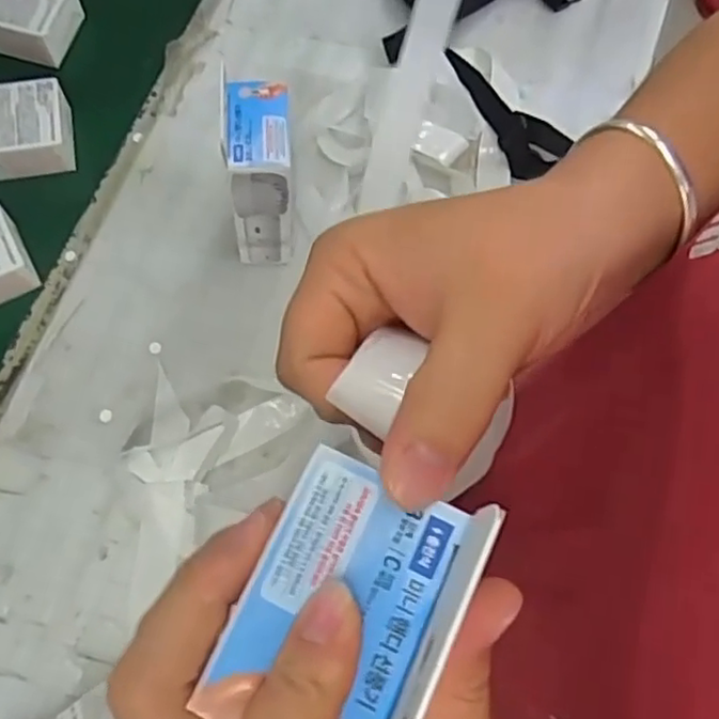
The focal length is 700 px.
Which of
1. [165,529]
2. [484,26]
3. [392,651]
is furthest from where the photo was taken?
[484,26]

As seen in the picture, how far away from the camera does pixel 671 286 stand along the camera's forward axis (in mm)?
236

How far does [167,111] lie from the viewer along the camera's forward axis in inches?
24.69

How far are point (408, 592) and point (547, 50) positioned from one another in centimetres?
65.0

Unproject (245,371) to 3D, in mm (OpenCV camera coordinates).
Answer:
(-92, 9, 549)

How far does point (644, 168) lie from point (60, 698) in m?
0.491

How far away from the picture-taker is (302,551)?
0.542 feet

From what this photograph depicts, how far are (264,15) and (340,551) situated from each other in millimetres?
635

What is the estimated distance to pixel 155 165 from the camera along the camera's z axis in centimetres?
60.6

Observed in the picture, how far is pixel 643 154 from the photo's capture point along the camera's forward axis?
238mm

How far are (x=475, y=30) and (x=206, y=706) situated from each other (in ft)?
2.197

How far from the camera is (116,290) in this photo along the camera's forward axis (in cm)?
57.5

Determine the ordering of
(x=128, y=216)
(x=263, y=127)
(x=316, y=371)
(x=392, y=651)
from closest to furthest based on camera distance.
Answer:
(x=392, y=651)
(x=316, y=371)
(x=263, y=127)
(x=128, y=216)

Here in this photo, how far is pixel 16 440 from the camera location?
0.525 metres

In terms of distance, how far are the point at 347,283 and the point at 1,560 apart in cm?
43.3

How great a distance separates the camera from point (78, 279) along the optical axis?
1.885 feet

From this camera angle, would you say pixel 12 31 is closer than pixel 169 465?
No

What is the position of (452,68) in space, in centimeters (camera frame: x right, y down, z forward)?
(8.4, -26.5, 63.6)

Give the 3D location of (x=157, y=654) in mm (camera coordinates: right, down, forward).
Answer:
(-45, 66, 155)

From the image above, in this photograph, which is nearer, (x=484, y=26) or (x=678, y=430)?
(x=678, y=430)

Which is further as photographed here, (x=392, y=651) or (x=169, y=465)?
(x=169, y=465)

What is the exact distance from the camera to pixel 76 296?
57.0 cm

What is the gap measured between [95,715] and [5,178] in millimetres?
442
